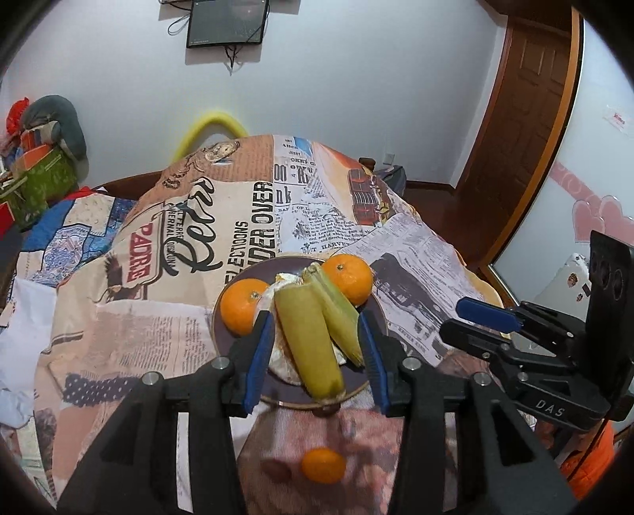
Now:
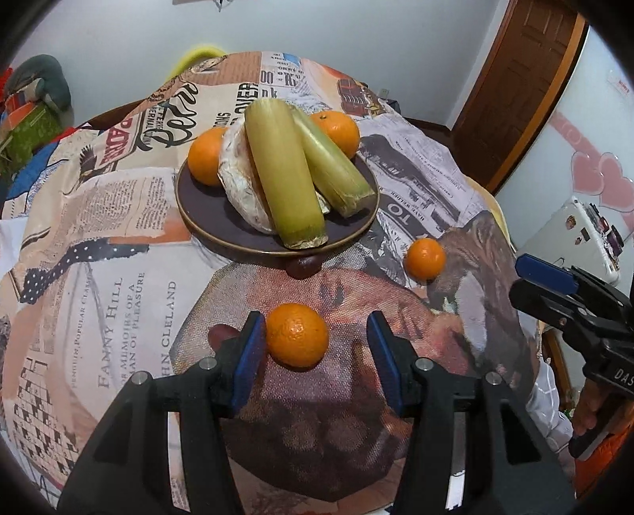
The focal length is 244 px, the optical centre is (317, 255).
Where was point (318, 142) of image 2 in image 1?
[337, 307]
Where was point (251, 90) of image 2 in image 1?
[265, 192]
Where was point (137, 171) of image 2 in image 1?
[170, 306]
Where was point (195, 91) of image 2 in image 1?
[211, 189]
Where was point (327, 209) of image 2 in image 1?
[344, 360]
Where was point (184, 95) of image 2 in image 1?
[201, 195]
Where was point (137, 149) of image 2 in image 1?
[164, 272]
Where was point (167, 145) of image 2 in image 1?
[192, 270]
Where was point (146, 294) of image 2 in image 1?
hidden
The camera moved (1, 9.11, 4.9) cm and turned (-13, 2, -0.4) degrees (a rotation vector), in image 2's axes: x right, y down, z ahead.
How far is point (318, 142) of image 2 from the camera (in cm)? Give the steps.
In image 1: (337, 307)
Lens distortion: too large to triangulate
Depth ≈ 18.3 cm
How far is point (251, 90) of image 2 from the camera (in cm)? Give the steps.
In image 1: (265, 192)
Lens distortion: too large to triangulate
Depth ≈ 39.4 cm
